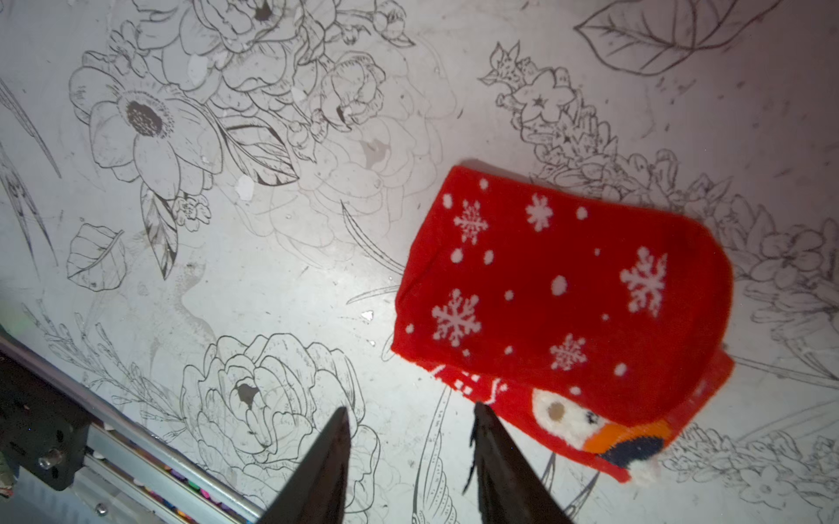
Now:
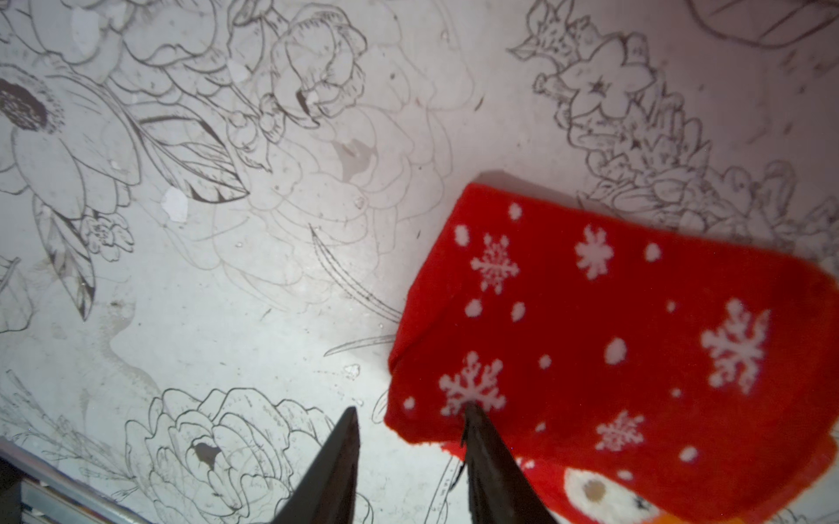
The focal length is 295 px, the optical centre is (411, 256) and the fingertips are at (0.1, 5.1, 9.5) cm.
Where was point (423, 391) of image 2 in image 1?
[420, 319]
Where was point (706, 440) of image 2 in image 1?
[631, 357]
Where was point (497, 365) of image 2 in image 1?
[474, 299]
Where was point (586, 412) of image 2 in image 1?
[541, 336]
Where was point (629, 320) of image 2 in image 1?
[568, 263]
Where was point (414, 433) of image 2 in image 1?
[413, 353]
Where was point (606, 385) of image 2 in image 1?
[554, 312]
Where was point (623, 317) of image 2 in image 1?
[563, 260]
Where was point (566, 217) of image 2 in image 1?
[519, 188]
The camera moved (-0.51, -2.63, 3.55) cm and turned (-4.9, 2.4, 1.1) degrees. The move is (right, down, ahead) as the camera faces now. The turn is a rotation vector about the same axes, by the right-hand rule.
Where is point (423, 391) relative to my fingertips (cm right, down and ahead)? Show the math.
In image 1: (420, 319)
Lens distortion: small
Corrected for the turn = (420, 319) rotated by (4.9, -2.4, -1.1) degrees = (409, 293)
Shift in y = 293 − 391 = -98 px
Pixels from centre = 293 − 256 = 37 px
Depth = (focal length × move down − pixels from centre × move ahead) ÷ shift = (295 × (-2.63) − 37 × 3.55) ÷ (-98) = (-775.85 − 131.35) ÷ (-98) = -907.2 ÷ (-98) = 9.3 cm
Right of the camera ≈ 0.4 cm
Down from the camera ≈ 3.9 cm
From the fingertips = (right, down, depth) − fingertips = (0.4, 3.9, 9.3) − (0.1, 5.1, 9.5) = (0.3, -1.2, -0.2) cm
Would the fingertips close on that exact spot? maybe
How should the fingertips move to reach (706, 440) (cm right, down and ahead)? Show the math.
In image 1: (631, 357)
Lens distortion: small
Corrected for the turn = (631, 357) rotated by (4.9, -2.4, -1.1) degrees = (609, 323)
Shift in y = 323 − 440 = -117 px
Pixels from centre = 323 − 256 = 67 px
Depth = (focal length × move down − pixels from centre × move ahead) ÷ shift = (295 × (-2.63) − 67 × 3.55) ÷ (-117) = (-775.85 − 237.85) ÷ (-117) = -1013.7 ÷ (-117) = 8.7 cm
Right of the camera ≈ 8.8 cm
Down from the camera ≈ 5.0 cm
From the fingertips = (right, down, depth) − fingertips = (8.8, 5.0, 8.7) − (0.1, 5.1, 9.5) = (8.7, -0.1, -0.8) cm
Would the fingertips close on that exact spot? no
